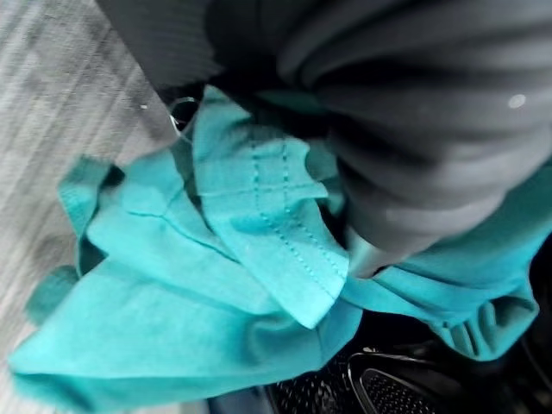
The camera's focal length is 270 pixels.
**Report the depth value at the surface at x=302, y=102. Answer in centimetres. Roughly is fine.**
8 cm.

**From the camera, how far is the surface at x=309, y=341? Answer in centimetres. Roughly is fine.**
11 cm.

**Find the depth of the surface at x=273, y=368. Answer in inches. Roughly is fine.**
4 in.

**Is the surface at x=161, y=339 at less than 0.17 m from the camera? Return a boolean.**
True

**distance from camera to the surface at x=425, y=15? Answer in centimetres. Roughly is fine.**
4 cm.

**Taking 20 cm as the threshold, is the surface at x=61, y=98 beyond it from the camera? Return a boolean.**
True

